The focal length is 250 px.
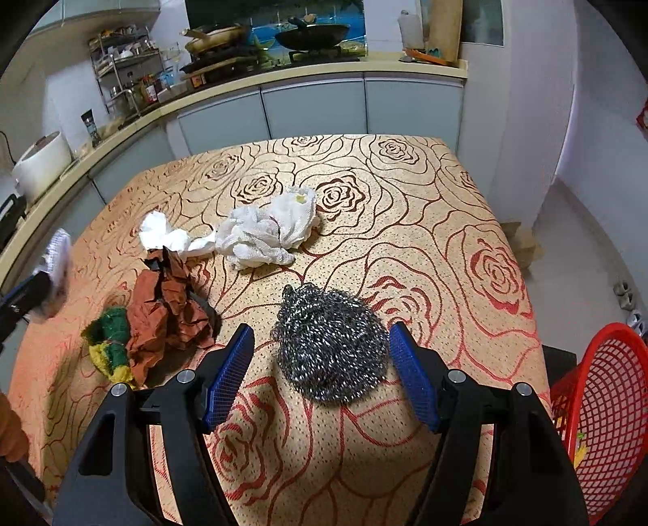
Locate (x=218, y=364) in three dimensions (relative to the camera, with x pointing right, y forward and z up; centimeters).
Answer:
(-3.9, 8.3, -3.7)

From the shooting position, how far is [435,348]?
134 mm

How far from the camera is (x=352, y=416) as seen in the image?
115 millimetres

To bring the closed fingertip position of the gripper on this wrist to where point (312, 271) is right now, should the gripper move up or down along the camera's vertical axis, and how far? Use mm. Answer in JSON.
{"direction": "up", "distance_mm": 32}

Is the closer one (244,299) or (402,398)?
(402,398)

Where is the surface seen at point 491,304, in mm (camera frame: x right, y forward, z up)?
(120, 145, -28)

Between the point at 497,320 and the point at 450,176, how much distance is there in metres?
0.189

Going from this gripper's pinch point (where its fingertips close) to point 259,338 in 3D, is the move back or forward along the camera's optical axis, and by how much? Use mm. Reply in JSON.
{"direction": "forward", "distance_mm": 25}

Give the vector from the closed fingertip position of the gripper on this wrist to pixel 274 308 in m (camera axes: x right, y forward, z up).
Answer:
(-0.034, 0.038, 0.007)

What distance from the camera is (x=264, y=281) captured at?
0.608ft

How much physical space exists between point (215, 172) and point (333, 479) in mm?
386

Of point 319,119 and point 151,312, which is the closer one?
point 151,312

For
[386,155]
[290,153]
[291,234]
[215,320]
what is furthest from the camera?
[290,153]

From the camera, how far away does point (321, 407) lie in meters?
0.121

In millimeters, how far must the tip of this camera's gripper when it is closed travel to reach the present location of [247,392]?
60

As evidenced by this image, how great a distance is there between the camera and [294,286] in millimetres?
178

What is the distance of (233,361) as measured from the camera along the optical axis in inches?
3.58

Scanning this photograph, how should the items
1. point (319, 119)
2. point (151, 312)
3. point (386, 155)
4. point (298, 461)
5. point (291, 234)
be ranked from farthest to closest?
point (319, 119) > point (386, 155) > point (291, 234) > point (151, 312) > point (298, 461)

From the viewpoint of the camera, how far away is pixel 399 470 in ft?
0.298

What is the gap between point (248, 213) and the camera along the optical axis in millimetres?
174

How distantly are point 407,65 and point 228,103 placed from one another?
2.135 ft

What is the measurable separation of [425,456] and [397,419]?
1.08 inches

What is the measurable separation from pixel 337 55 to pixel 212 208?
1010 mm

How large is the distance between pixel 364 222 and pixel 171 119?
99.9 centimetres

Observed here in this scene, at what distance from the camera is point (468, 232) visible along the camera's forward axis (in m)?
0.192

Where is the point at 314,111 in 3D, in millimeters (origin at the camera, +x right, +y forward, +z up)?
(-27, 764, 547)
